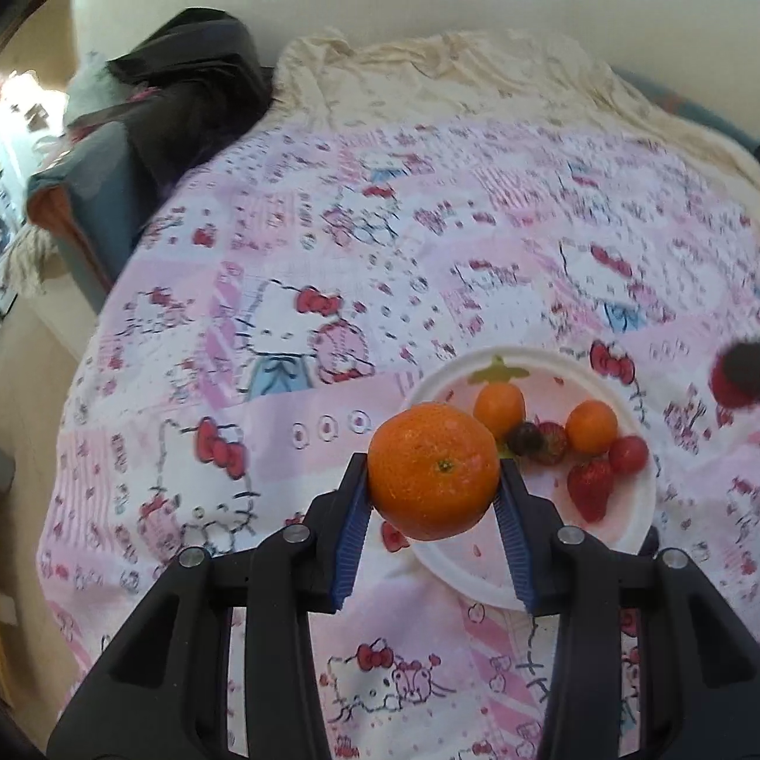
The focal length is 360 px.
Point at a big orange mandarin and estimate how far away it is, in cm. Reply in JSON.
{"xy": [432, 469], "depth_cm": 9.5}
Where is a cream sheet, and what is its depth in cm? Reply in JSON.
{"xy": [459, 76], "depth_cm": 88.7}
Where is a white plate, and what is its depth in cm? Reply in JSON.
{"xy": [634, 529], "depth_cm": 20.9}
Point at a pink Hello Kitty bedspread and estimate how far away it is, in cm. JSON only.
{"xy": [290, 350], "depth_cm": 26.1}
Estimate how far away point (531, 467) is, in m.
0.253
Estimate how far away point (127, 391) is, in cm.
21.2
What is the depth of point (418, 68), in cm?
88.0
